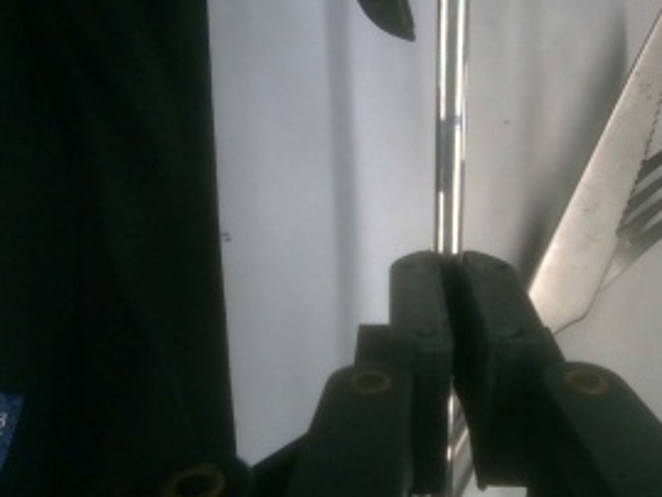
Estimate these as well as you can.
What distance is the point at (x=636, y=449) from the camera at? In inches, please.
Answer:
1.9 inches
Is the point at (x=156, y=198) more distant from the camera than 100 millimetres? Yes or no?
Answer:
yes
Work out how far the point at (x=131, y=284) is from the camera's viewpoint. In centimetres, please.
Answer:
21.8 centimetres
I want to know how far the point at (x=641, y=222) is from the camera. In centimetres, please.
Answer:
16.2 centimetres
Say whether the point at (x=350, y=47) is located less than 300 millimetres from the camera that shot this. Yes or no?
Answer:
yes
